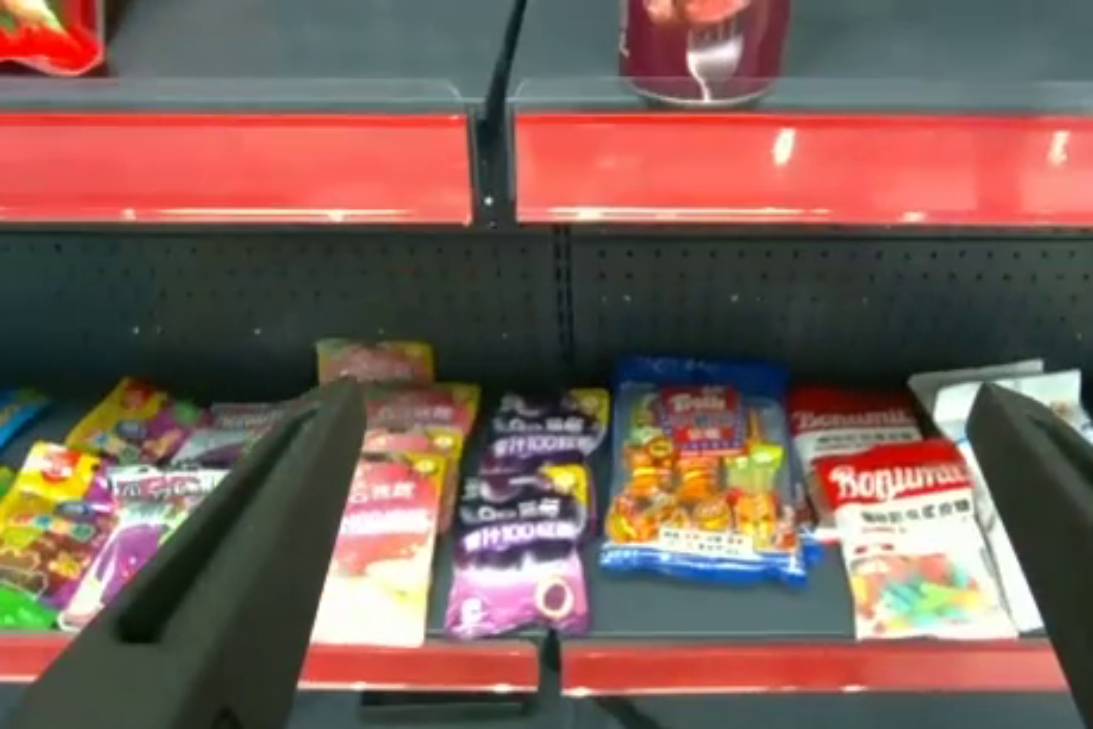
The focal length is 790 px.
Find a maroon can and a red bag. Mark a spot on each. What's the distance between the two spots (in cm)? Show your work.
Maroon can: at (701, 46), depth ≈ 27.8 cm
Red bag: at (39, 34), depth ≈ 30.9 cm
Difference across the image ≈ 25.9 cm
Depth difference = 30.9 - 27.8 = 3.1 cm
Total distance = √(difference across the image² + depth difference²) = √(25.9² + 3.1²) = 26.1 cm
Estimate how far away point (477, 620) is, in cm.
59.7
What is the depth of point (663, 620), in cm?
60.7
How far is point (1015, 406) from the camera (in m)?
0.118
